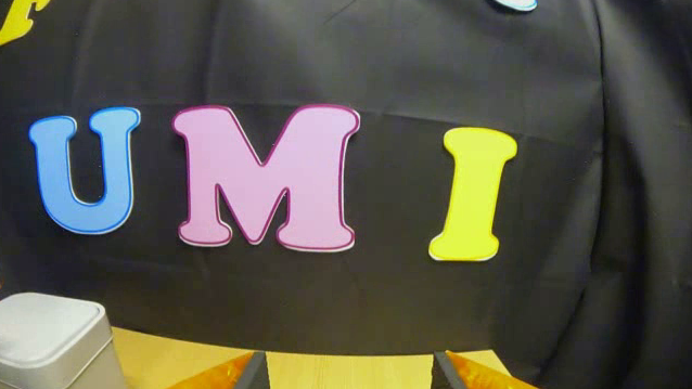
Input: Can you tell how far the spot at pixel <150, 164> is from the camera?
[A] 31.6 cm [B] 63.7 cm
Output: B
Input: For this image, determine the depth of the spot at pixel <587, 100>.
[A] 38.9 cm [B] 69.4 cm [C] 124.1 cm
Output: B
Input: What distance is the spot at pixel <489, 75> from the camera at?
[A] 33.3 cm [B] 66.8 cm
Output: B
Input: Determine whether the spot at pixel <432, 15> is positioned at a distance of less than 50 cm from the camera.
[A] Yes [B] No
Output: B
Input: Q: distance between the spot at pixel <432, 15> and the spot at pixel <105, 8>?
[A] 73.4 cm [B] 173.6 cm [C] 267.1 cm [D] 112.9 cm
Output: A
